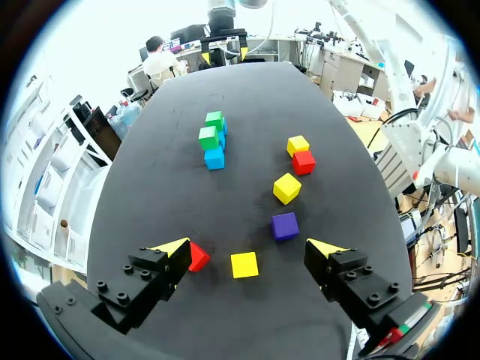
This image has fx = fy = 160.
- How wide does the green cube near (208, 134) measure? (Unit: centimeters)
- Around 3.3 cm across.
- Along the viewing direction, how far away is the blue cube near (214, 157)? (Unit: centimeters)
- It's about 26.4 cm away.
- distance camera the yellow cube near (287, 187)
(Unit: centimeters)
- Somewhere near 22.4 cm.
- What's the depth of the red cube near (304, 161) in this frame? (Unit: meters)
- Estimated at 0.247 m.
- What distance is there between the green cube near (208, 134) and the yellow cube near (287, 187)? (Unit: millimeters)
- The distance is about 154 mm.
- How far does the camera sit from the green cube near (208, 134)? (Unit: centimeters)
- Its depth is about 25.3 cm.
